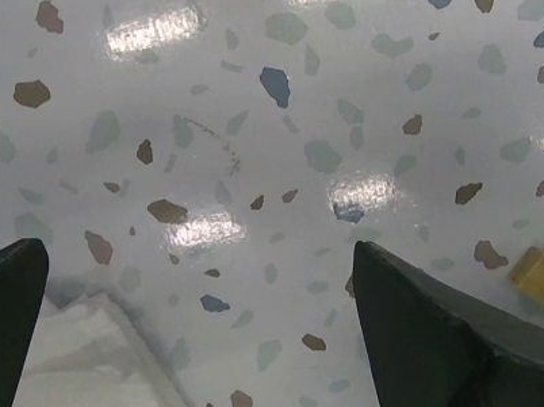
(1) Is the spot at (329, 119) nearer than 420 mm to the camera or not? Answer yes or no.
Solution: yes
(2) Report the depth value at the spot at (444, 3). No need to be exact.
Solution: 25 cm
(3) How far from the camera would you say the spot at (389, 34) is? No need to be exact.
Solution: 25 cm
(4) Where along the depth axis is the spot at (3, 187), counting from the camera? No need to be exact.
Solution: 27 cm
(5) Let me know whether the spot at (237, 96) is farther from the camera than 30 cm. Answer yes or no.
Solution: no
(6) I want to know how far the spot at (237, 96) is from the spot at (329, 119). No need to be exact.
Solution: 5 cm
